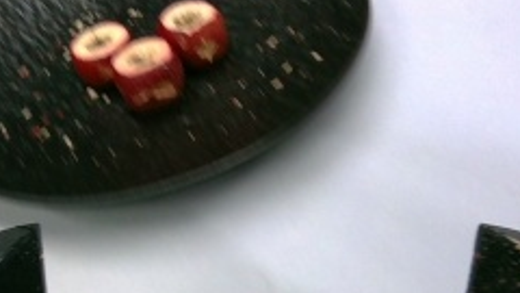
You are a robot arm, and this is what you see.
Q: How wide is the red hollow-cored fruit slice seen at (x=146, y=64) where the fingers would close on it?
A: 0.027m.
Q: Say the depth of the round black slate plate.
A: 0.204m.
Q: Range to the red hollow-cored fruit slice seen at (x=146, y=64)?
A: 0.192m.
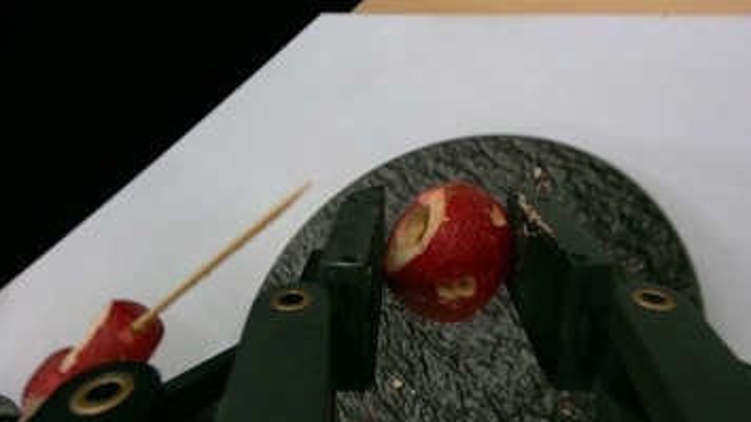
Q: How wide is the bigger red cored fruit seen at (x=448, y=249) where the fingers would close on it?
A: 0.025m.
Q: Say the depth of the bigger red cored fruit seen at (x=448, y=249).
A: 0.088m.
